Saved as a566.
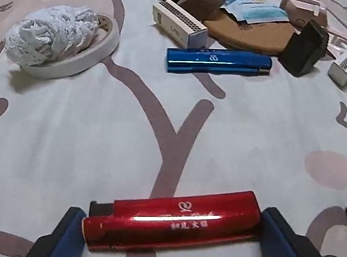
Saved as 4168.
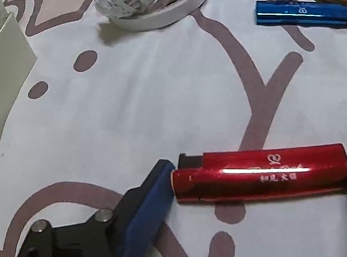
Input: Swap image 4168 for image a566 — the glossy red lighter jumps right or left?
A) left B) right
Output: A) left
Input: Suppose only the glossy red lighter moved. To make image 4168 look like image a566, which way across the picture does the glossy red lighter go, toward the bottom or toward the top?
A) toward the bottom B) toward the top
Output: A) toward the bottom
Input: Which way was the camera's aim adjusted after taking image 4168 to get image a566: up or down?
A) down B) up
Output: B) up
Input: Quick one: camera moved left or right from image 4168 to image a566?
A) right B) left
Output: A) right
